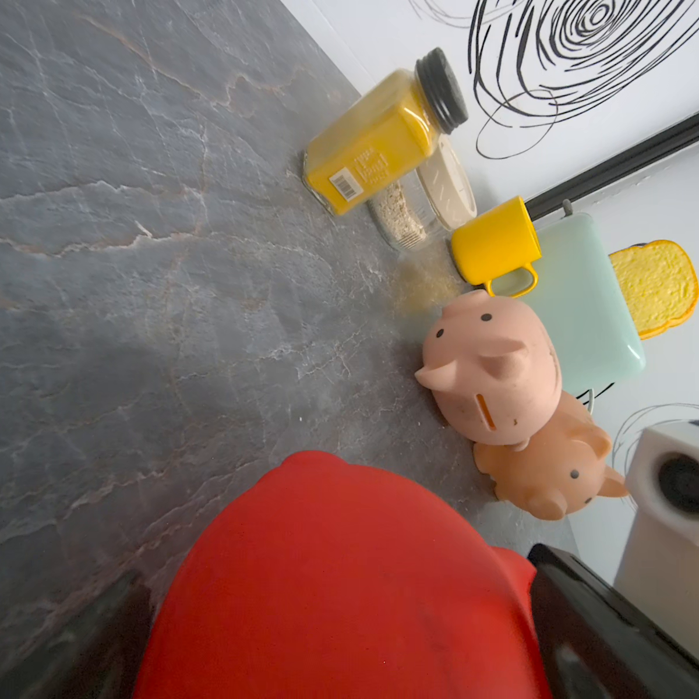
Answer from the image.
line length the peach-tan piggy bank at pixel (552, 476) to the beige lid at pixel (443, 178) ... 24.8 centimeters
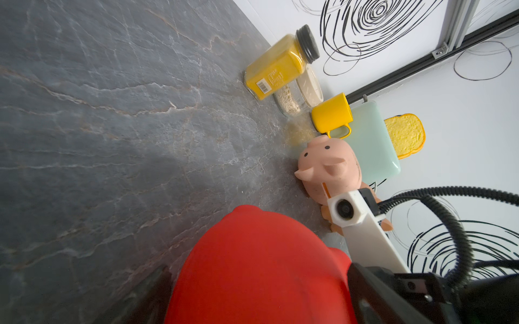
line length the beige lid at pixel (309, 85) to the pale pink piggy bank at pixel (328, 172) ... 14.7 centimeters
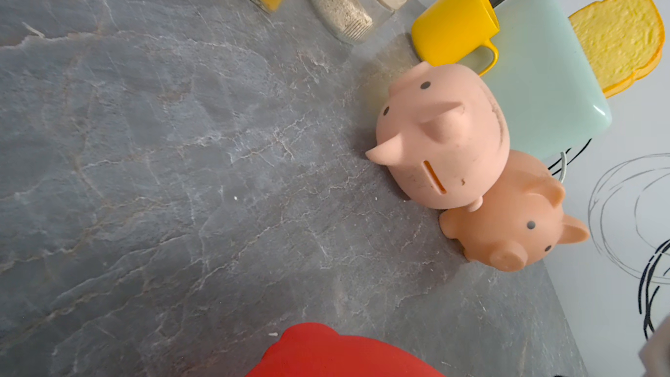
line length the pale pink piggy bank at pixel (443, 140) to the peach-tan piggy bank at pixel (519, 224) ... 11.6 centimeters
